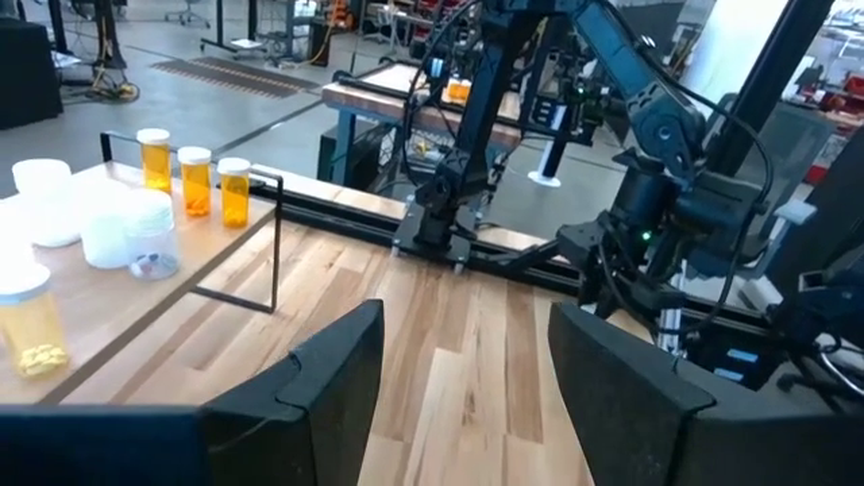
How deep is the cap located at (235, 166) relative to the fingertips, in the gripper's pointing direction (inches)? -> 11.8
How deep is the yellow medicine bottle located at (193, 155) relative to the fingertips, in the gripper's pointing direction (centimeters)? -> 30.2
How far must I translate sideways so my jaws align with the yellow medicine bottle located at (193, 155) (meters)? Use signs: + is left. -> 0.230
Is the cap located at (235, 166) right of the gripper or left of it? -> left
